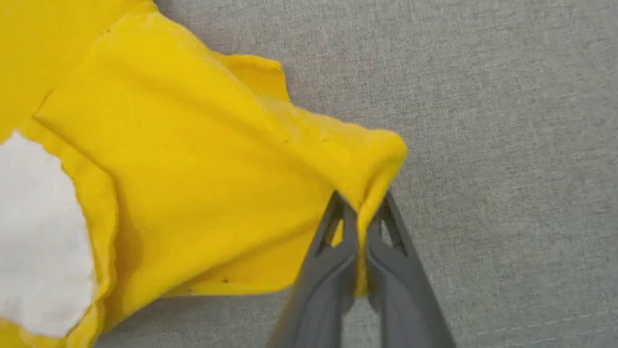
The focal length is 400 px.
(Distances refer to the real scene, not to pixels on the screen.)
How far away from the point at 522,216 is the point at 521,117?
0.04 meters

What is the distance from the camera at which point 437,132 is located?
0.494 feet

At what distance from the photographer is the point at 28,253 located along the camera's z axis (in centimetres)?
14.8

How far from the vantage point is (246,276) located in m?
0.15

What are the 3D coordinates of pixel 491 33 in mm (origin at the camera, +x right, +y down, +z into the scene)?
(75, -58, 153)

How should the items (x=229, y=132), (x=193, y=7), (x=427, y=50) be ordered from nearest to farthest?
(x=229, y=132)
(x=427, y=50)
(x=193, y=7)

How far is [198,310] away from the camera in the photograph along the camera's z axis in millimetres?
164

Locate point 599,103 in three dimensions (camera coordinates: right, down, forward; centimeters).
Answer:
(11.2, -2.7, 13.8)

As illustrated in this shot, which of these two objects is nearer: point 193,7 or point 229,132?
point 229,132

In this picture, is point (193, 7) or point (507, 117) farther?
point (193, 7)

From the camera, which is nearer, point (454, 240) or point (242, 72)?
point (454, 240)

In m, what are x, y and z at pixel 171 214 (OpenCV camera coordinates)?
(-0.045, 0.013, 0.142)

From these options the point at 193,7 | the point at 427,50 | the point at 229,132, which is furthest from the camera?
the point at 193,7

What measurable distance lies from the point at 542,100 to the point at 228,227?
126 mm

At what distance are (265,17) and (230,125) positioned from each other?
2.85 inches

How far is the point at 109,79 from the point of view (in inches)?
6.02

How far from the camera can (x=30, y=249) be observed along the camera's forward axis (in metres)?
0.15

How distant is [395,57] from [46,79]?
0.15 m

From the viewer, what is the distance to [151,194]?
0.14 metres

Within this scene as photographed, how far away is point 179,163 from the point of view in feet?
0.46

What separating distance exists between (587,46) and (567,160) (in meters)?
0.05

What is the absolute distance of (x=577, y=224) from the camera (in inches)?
5.40

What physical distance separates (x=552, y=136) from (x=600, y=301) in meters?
0.06
